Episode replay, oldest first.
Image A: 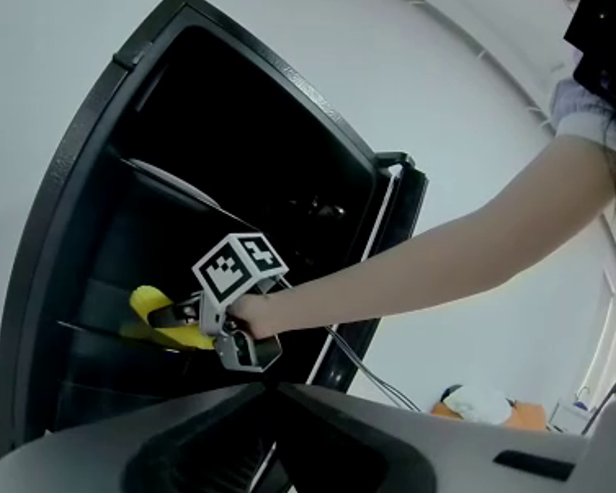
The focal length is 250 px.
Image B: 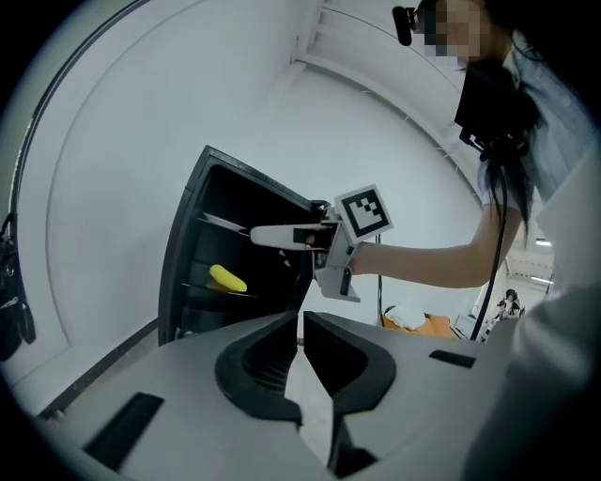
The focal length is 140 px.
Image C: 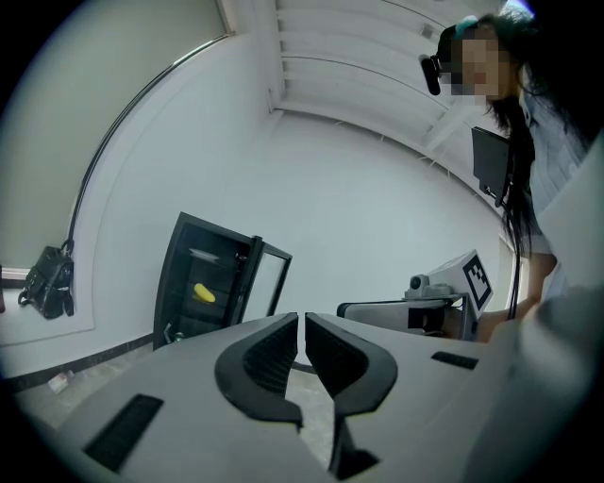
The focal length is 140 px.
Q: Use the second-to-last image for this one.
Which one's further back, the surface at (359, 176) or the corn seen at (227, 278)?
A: surface at (359, 176)
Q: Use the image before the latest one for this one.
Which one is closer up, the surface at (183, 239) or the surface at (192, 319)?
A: surface at (183, 239)
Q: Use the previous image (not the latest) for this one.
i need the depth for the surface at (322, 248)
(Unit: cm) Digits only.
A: 19.4
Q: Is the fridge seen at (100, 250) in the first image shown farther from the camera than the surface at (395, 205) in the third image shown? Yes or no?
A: no
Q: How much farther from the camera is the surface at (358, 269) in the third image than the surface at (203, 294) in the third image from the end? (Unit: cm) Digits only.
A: 94.0
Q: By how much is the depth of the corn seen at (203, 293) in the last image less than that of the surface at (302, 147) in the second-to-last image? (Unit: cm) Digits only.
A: 34.8
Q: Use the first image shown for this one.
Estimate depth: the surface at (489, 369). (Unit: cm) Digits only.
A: 131.2
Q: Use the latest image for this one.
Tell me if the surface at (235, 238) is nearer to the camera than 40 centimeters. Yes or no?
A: no
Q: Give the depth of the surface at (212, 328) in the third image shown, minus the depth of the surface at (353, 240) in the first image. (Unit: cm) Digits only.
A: 41.0
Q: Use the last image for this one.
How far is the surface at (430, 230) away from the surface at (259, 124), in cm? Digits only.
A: 228.1
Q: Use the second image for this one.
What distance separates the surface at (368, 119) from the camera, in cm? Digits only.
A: 108.0
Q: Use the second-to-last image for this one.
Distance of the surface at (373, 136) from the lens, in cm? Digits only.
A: 109.5
